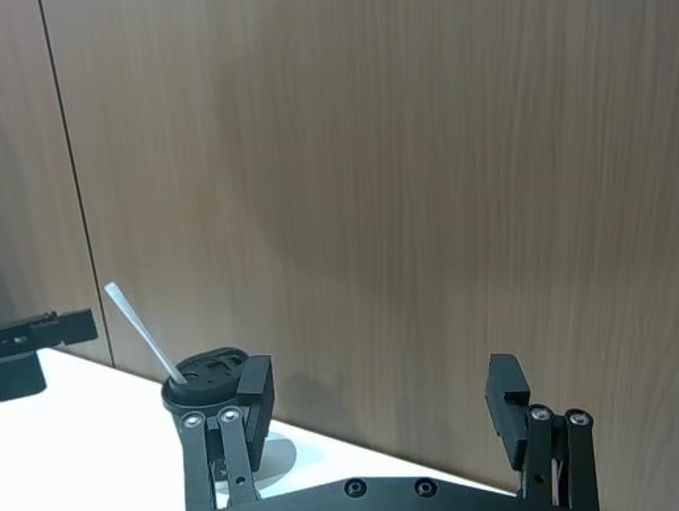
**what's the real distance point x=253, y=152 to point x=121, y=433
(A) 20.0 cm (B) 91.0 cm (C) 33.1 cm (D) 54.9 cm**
(C)

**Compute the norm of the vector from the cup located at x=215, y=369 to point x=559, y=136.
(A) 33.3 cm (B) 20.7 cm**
(A)

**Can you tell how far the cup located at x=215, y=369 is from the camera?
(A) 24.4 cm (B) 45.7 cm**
(B)

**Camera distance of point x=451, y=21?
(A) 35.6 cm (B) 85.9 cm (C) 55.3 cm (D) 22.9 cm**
(A)

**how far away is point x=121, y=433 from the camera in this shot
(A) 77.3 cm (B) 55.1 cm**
(B)

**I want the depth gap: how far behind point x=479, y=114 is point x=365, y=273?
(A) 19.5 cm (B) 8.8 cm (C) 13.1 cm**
(B)

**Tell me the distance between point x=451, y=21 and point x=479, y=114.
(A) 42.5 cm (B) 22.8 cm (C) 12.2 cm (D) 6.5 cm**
(D)

